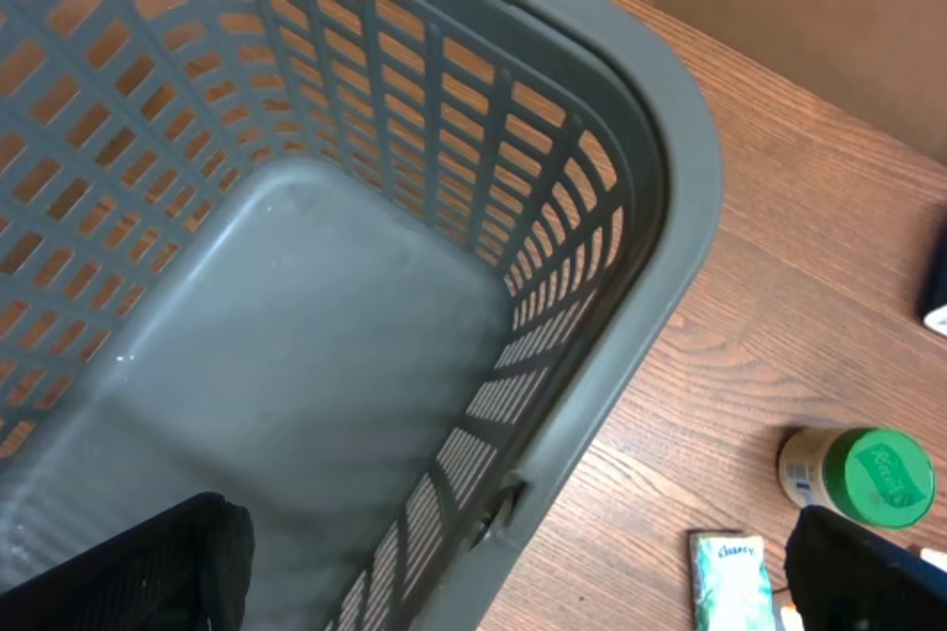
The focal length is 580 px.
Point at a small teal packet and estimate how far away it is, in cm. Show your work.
Location: (728, 555)
Edges: (695, 590), (770, 585)
Span in pixels = sqrt((770 - 695)**2 + (590 - 585)**2) = 75 px
Real span ~ 5.3 cm
Depth = focal length * real span / span in pixels = 580 * 5.3 / 75 = 41.0 cm
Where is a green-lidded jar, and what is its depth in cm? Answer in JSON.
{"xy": [851, 471], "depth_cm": 38.2}
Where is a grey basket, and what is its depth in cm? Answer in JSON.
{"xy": [329, 217], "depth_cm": 43.6}
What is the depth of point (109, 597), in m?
0.07
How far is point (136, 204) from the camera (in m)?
0.34
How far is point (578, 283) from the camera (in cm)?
28.1
